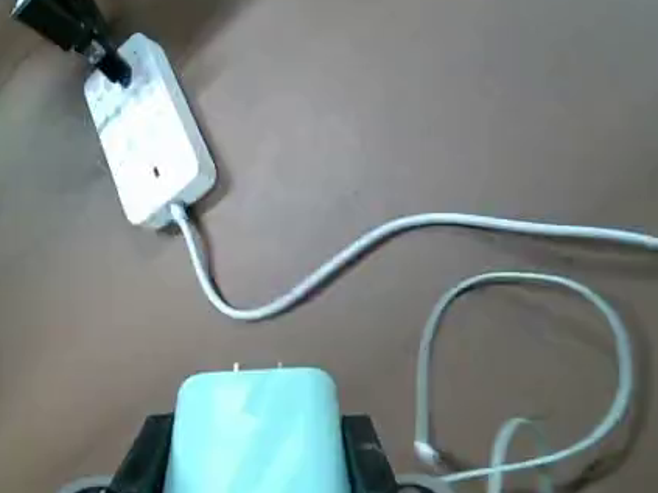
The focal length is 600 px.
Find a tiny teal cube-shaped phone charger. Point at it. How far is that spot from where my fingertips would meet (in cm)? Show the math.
Where the fingertips would meet: at (264, 439), depth ≈ 15.6 cm
Tiny teal cube-shaped phone charger: at (255, 478), depth ≈ 12.2 cm
Forward = object depth - fingertip depth = 12.2 - 15.6 = -3.4 cm
Right of the fingertips ≈ 0.0 cm
Down from the fingertips ≈ -0.4 cm
Total distance = √(forward² + right² + down²) = √((-3.4)² + 0.0² + (-0.4)²) = 3.4 cm
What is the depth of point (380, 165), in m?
0.449
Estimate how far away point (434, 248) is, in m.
0.414
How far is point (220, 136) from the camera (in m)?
0.534
